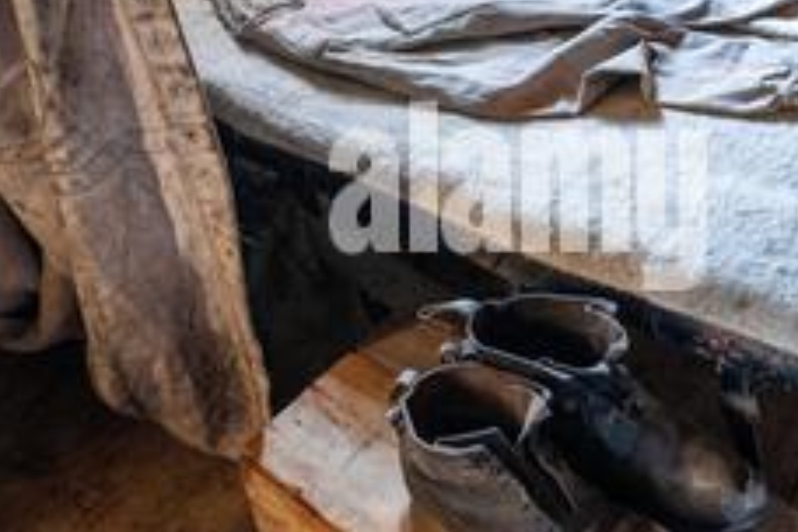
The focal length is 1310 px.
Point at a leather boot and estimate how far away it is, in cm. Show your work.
Location: (617, 411)
Opposite edges: (453, 302), (757, 523)
Apparent size = sqrt((757 - 453)^2 + (523 - 302)^2) = 376 px
Real size ≈ 29.2 cm
Distance from the camera = focal length * real size / apparent size = 1310 * 29.2 / 376 = 101.7 cm
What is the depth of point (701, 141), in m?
1.208
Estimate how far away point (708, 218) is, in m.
1.118
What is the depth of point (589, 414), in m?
0.993
